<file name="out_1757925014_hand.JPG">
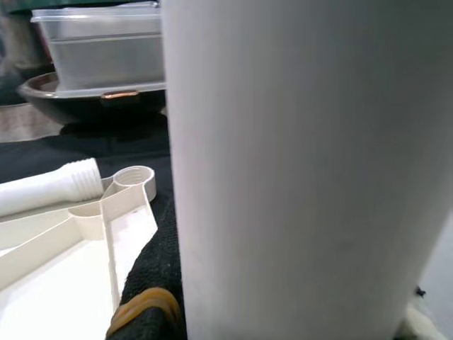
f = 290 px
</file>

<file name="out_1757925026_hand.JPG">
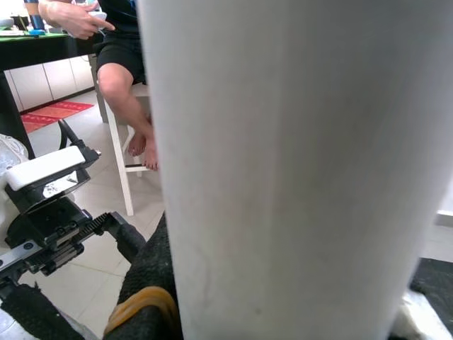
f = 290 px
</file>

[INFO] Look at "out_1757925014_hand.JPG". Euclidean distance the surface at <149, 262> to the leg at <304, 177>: 4.4 cm
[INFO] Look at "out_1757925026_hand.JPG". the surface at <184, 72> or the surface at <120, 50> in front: The surface at <184, 72>
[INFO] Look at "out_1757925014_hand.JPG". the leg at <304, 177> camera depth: 4.9 cm
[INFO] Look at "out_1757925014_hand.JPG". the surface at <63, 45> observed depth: 50.7 cm
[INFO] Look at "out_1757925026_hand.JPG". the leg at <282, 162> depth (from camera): 4.7 cm
